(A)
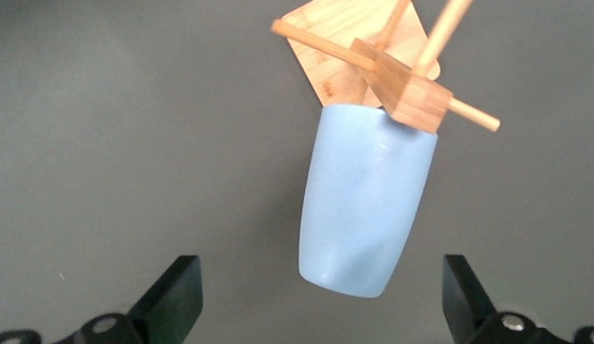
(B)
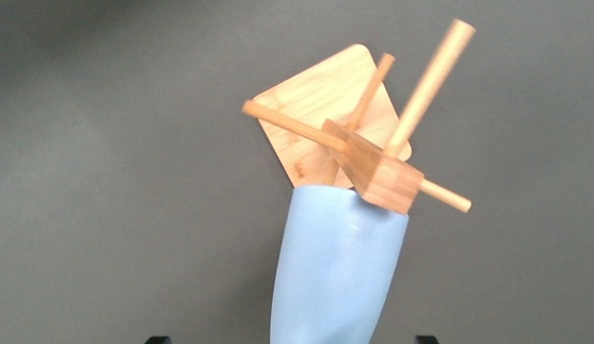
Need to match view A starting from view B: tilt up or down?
down

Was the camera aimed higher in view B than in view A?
yes

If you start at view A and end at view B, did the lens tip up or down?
up

